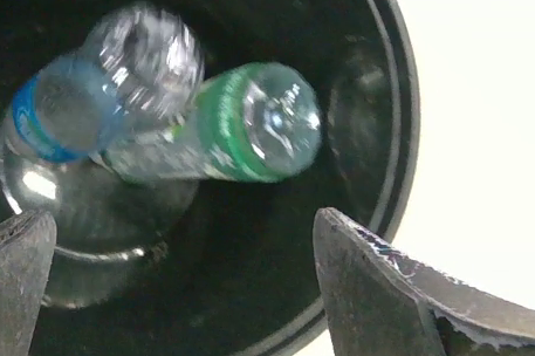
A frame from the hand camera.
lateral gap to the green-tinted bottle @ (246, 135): Right 2.7 cm
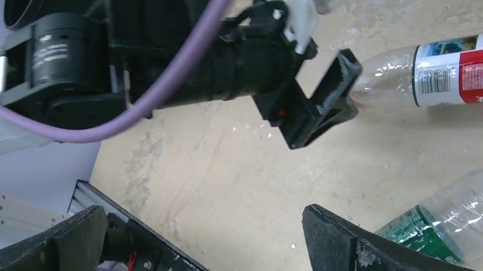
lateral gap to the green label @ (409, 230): Right 18.4 cm
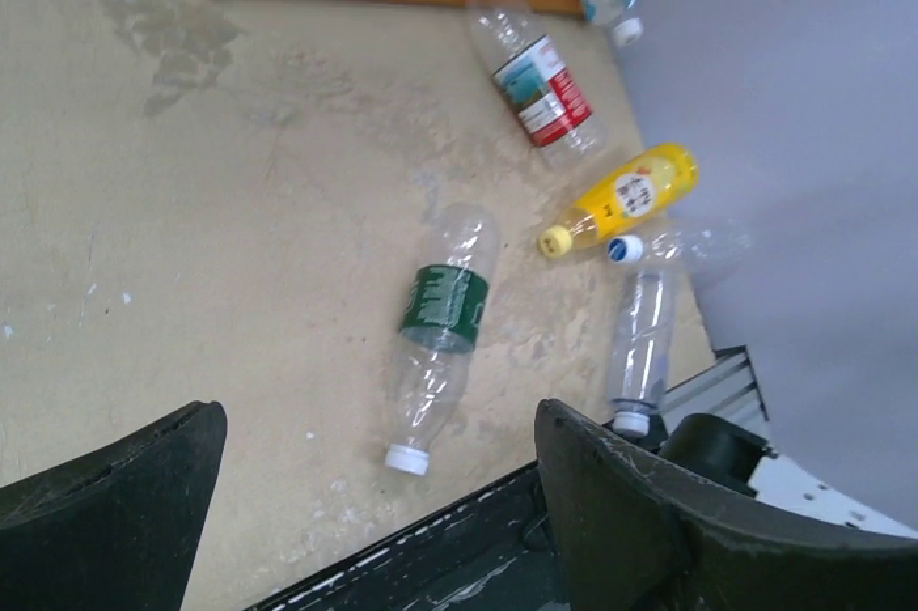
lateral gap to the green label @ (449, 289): Right 4.2 cm
